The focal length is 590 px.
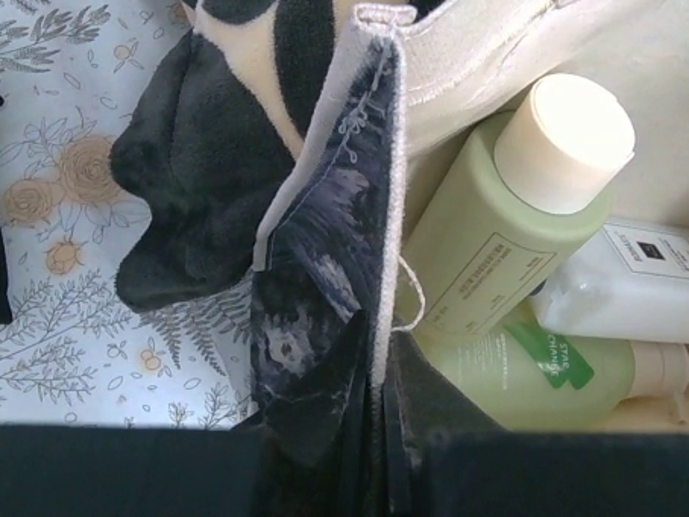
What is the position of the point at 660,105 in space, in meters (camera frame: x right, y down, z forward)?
(0.151, -0.073, 0.268)

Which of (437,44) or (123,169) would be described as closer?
(437,44)

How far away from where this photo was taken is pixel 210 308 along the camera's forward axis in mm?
377

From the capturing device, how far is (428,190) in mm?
279

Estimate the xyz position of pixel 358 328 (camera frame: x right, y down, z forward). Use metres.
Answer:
(0.003, 0.015, 0.130)

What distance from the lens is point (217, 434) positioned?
0.113 feet

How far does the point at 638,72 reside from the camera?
9.67 inches

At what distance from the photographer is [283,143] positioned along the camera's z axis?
9.62 inches

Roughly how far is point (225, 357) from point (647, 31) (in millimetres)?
291

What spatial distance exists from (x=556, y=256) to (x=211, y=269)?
0.158 meters

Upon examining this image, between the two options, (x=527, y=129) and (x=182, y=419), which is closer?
(x=527, y=129)

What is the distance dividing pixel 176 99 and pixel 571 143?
0.176 m

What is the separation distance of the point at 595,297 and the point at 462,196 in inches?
5.10

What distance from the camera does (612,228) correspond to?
35.3 cm

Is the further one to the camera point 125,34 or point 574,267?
point 125,34

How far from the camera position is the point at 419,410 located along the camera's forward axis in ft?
0.278

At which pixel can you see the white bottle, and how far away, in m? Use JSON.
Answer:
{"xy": [670, 288], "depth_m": 0.331}

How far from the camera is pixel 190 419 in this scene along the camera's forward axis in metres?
0.373
